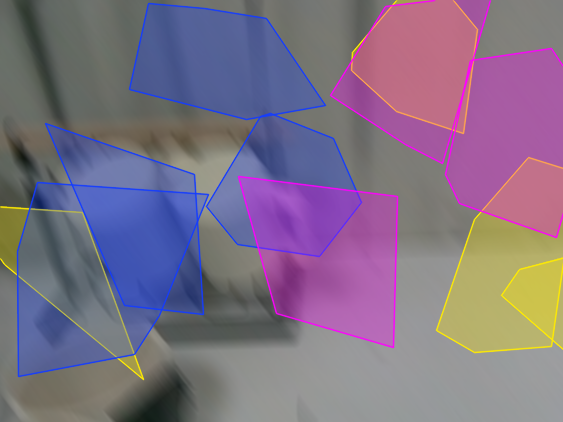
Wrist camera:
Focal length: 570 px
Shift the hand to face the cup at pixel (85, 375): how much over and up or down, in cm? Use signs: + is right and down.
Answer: -19.7, 21.1
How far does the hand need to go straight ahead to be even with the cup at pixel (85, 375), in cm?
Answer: 22.7
